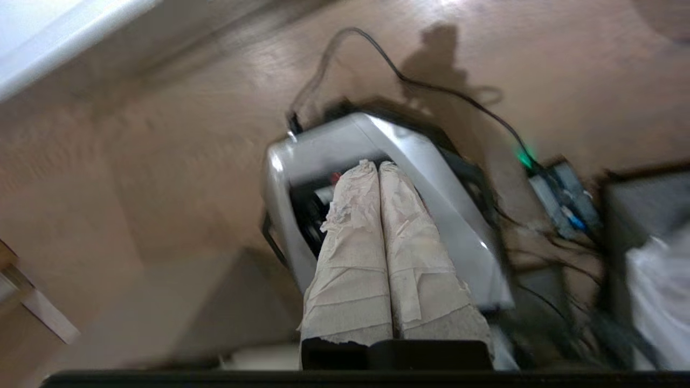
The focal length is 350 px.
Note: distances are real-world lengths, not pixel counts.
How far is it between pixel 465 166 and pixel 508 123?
0.24m

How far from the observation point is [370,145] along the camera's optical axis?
710mm

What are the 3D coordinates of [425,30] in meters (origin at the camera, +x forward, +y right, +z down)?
(0.804, 0.182, -0.390)

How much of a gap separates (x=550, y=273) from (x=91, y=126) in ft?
5.25

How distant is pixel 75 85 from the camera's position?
1145 millimetres

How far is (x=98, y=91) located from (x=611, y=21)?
1436 millimetres

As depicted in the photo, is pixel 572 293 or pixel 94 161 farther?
pixel 94 161

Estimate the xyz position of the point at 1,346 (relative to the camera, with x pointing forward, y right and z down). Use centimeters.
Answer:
(168.3, -169.5, 73.1)

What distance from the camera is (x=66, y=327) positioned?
1.95 meters

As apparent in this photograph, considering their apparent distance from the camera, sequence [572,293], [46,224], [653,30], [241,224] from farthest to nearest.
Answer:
[46,224], [241,224], [572,293], [653,30]

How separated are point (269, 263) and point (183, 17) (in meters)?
0.85

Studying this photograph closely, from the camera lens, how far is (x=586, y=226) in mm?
904

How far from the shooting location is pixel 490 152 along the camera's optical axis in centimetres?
90.9

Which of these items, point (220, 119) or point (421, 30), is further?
point (220, 119)

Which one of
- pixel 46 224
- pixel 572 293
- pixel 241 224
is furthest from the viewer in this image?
pixel 46 224

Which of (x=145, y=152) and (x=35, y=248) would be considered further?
(x=35, y=248)

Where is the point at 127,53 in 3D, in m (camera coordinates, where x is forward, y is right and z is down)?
(1.010, -0.650, -0.425)

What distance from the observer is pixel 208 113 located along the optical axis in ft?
3.49

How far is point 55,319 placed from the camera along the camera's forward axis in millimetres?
1930

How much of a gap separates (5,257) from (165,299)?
1.14 meters

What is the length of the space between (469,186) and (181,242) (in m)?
1.16

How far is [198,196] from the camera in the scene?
1.25 meters

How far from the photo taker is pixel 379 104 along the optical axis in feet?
2.98
